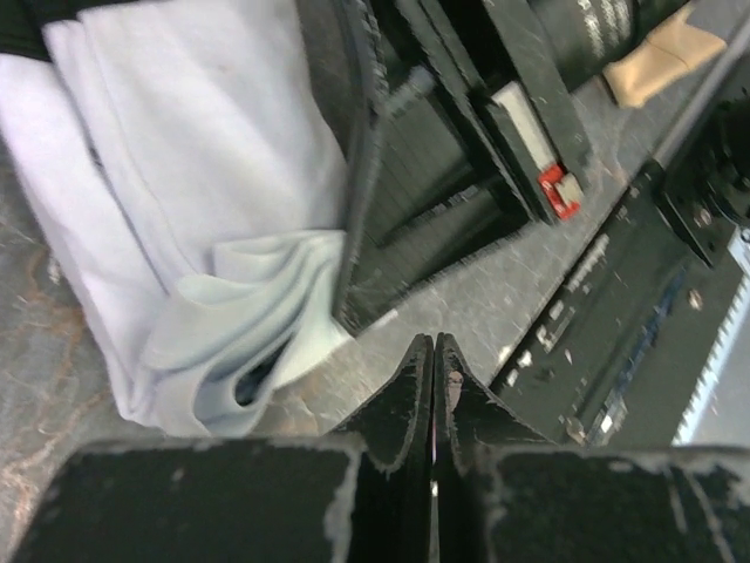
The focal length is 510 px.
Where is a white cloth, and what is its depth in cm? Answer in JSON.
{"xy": [169, 137], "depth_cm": 16.0}
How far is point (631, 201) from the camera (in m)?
0.310
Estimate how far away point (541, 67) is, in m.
0.137
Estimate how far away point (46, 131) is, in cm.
14.6
